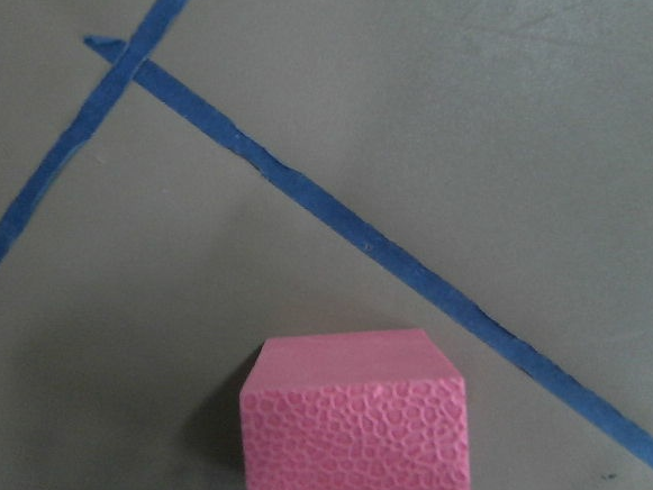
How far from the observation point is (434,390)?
0.138 meters

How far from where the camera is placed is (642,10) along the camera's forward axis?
192 mm

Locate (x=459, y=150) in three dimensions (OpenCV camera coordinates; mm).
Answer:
(50, -36, 196)

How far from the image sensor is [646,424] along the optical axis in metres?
0.202

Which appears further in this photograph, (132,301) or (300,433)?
(132,301)

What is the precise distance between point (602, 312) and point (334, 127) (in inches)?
4.88

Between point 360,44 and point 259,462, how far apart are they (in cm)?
14.7

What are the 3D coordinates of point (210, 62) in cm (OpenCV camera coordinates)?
(-4.3, -6.9, 19.5)

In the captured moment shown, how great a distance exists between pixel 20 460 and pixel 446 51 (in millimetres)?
230

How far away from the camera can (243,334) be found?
20.1 cm

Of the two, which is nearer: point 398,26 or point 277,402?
point 277,402

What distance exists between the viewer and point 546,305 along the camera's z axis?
0.199 m

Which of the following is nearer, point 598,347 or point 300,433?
point 300,433

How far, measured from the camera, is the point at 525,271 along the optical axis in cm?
19.8

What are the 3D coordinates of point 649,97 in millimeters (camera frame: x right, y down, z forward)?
(120, -55, 194)

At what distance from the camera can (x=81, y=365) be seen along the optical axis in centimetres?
20.3

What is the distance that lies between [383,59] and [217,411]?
0.150 m

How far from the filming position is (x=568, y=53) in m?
0.193

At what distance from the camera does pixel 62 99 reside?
19.6 centimetres

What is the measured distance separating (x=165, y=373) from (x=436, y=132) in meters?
0.140

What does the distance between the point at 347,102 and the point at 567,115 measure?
82 mm
